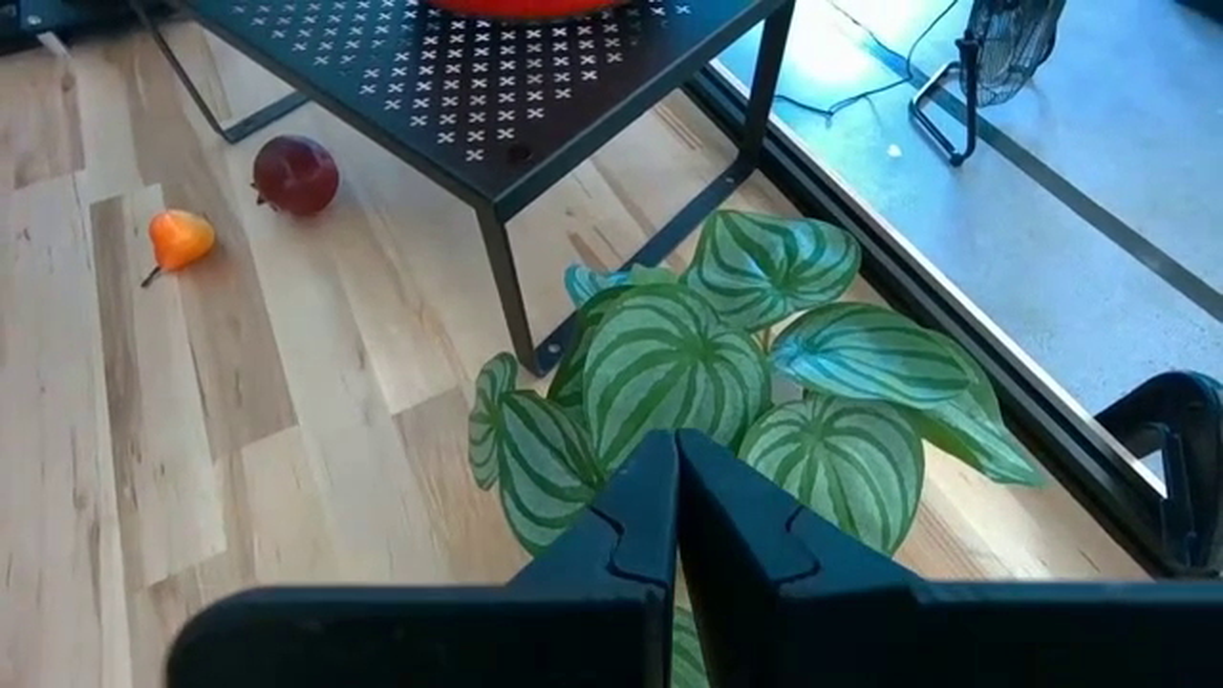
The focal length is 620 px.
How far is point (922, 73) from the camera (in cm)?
187.0
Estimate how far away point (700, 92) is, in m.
0.454
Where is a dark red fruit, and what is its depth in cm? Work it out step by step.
Pixel: (295, 184)
Edge pixels: (295, 136), (295, 215)
Size in the image = 215 - 136 = 79 px
True size ≈ 4.8 cm
Depth = focal length × true size / size in the image = 620 × 4.8 / 79 = 37.7 cm
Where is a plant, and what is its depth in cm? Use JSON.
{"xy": [673, 362], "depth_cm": 18.5}
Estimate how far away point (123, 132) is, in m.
0.451
